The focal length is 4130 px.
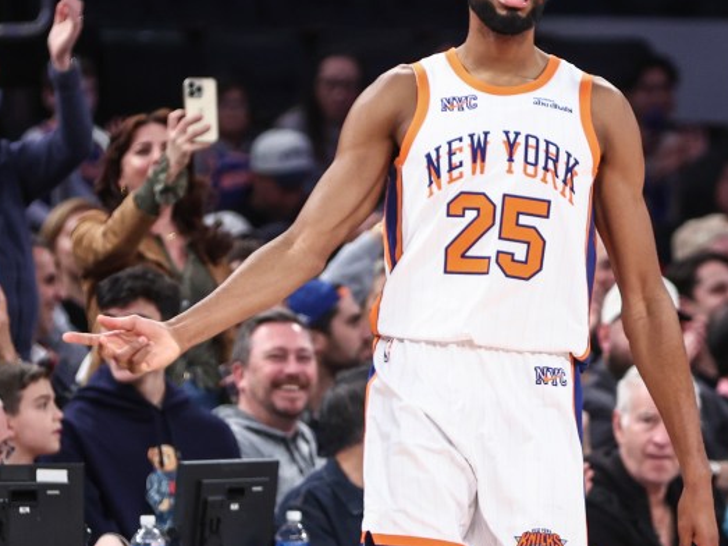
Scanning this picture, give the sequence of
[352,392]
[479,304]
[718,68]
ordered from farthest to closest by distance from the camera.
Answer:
[718,68]
[352,392]
[479,304]

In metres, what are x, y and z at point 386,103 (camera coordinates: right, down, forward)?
(0.04, -0.34, 8.26)

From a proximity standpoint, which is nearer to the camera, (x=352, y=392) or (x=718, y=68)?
(x=352, y=392)

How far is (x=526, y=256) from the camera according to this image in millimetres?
8100

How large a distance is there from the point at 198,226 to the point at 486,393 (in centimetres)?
704

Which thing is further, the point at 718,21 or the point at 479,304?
the point at 718,21

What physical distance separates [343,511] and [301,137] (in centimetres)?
742

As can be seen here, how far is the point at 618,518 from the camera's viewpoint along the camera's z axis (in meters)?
13.1

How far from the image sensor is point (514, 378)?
8092 millimetres

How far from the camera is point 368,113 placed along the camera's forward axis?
825 cm

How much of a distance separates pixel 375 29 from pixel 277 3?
0.64m

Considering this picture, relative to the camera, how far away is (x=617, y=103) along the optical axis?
8.50m

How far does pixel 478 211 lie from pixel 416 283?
187 millimetres

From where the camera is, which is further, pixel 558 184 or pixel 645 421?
pixel 645 421

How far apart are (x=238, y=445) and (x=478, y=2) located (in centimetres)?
551

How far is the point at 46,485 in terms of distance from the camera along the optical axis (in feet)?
35.4

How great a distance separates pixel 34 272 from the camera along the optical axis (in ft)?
47.0

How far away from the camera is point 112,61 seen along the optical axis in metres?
21.0

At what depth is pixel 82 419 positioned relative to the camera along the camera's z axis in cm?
1299

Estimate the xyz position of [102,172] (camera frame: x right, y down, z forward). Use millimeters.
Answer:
(-940, -362, 14864)

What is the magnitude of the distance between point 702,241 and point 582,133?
10.6m

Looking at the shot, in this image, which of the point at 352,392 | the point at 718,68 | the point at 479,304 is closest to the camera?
the point at 479,304

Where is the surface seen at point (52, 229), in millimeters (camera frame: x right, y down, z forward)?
(-1242, -175, 16486)
